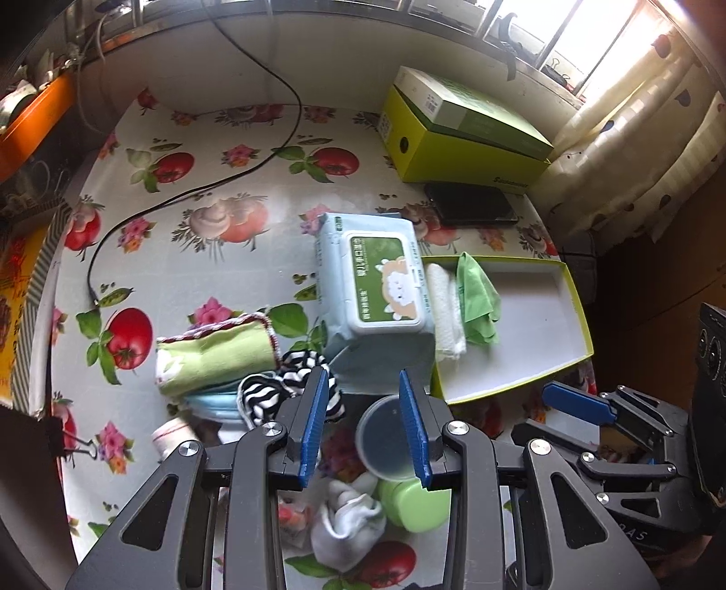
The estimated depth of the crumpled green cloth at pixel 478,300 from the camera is 28.0 cm.
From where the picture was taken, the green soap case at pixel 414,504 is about 17.2 cm away.
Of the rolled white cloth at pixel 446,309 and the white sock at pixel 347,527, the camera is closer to the white sock.
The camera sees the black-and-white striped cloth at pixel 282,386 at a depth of 18.8 cm.
